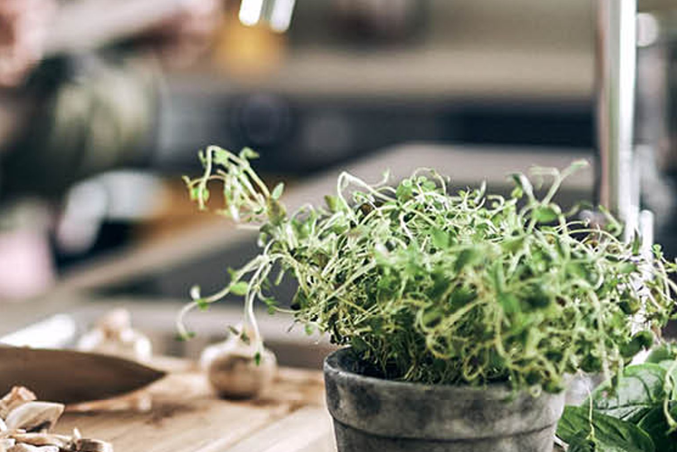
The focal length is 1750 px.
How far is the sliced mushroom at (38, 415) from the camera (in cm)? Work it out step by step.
Edges: (5, 419), (62, 413)
Actual size ≈ 3.2 cm
Apparent size = √((62 − 5)² + (419 − 413)²) = 57 px
Distance from the camera = focal length × actual size / apparent size = 1750 × 3.2 / 57 = 98.2 cm
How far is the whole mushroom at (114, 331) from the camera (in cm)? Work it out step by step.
Edges: (78, 339), (153, 353)
Actual size ≈ 5.5 cm
Apparent size = √((153 − 78)² + (353 − 339)²) = 76 px
Distance from the camera = focal length × actual size / apparent size = 1750 × 5.5 / 76 = 126.6 cm
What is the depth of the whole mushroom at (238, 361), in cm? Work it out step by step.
Edges: (199, 365), (277, 365)
Actual size ≈ 5.1 cm
Apparent size = 277 − 199 = 78 px
Distance from the camera = focal length × actual size / apparent size = 1750 × 5.1 / 78 = 114.4 cm
